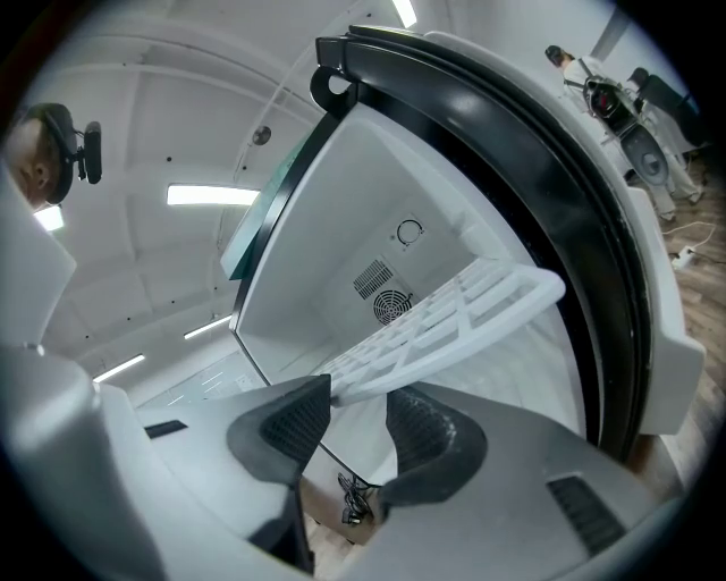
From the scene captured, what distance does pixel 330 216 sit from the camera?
7.31 inches

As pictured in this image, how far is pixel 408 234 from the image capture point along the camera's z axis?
290mm

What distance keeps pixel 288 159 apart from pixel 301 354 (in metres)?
0.33

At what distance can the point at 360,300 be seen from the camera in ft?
1.23

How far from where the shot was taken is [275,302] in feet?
0.93

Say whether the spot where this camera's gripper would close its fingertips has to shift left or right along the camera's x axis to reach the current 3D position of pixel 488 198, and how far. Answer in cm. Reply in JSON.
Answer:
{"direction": "right", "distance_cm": 7.6}

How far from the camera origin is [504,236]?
0.247ft

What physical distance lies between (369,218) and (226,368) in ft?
14.45

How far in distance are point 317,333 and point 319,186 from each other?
1.066ft

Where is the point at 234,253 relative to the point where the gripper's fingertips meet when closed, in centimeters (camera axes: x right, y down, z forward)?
(-15.1, -9.9, 7.7)

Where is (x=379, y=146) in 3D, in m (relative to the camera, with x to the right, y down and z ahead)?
(0.016, -0.120, 0.118)

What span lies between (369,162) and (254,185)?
2.88m

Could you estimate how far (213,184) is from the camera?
1137mm

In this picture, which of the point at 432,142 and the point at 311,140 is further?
the point at 311,140

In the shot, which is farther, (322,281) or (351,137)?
(322,281)

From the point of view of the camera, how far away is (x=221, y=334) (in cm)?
333.8

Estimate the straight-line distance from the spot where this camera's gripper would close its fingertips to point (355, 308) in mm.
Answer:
279

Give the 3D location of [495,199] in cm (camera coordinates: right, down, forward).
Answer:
(7.1, -4.8, 7.0)

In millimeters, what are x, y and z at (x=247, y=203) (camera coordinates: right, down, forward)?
(-1214, -939, 1537)

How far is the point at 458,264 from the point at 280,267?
0.28 m

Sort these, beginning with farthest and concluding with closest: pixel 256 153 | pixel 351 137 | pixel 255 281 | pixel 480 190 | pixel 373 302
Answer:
pixel 256 153
pixel 373 302
pixel 255 281
pixel 351 137
pixel 480 190

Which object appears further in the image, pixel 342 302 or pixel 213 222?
pixel 213 222

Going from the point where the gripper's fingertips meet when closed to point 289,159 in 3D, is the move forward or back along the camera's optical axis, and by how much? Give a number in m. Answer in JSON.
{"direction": "forward", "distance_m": 0.035}

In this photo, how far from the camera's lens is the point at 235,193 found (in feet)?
4.37

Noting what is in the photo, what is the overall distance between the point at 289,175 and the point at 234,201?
1.92m

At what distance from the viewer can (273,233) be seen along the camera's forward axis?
0.16 meters

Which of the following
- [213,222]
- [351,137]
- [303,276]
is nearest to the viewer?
[351,137]
